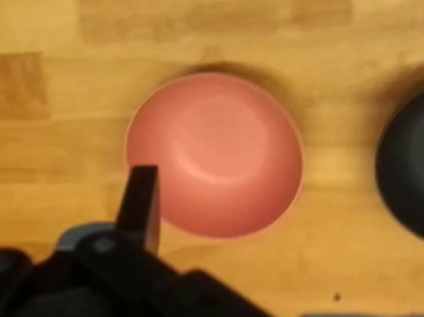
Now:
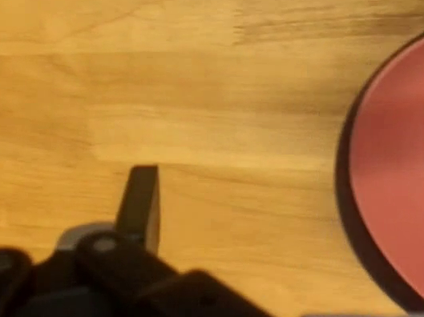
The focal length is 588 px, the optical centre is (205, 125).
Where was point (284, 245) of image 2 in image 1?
[331, 226]
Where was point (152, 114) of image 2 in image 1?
[244, 152]
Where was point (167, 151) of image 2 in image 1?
[254, 174]
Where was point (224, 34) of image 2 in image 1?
[295, 102]
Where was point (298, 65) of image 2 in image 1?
[342, 119]
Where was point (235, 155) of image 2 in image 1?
[300, 174]
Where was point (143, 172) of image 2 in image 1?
on the gripper
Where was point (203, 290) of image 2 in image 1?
on the gripper
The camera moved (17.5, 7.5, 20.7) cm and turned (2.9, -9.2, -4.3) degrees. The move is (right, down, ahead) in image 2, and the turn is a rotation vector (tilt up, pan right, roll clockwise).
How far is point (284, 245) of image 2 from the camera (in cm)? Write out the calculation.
Same point in image 1: (331, 226)
Lens distortion: small
With the camera's turn undone = (331, 226) rotated by (-2.9, 9.2, 4.3) degrees = (426, 276)
Disparity in x = 426 - 284 = 142 px
Pixels from centre = 426 - 205 = 221 px
Depth = (focal length * move right - pixels from centre * move ahead) / disparity = (588 * 17.5 - 221 * 20.7) / 142 = (10290 - 4574.7) / 142 = 5715.3 / 142 = 40.2 cm
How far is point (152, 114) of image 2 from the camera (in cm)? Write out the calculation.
Same point in image 1: (244, 152)
Lens distortion: small
With the camera's turn undone = (244, 152) rotated by (-2.9, 9.2, 4.3) degrees = (338, 190)
Disparity in x = 338 - 152 = 186 px
Pixels from centre = 338 - 205 = 133 px
Depth = (focal length * move right - pixels from centre * move ahead) / disparity = (588 * 17.5 - 133 * 20.7) / 186 = (10290 - 2753.1) / 186 = 7536.9 / 186 = 40.5 cm
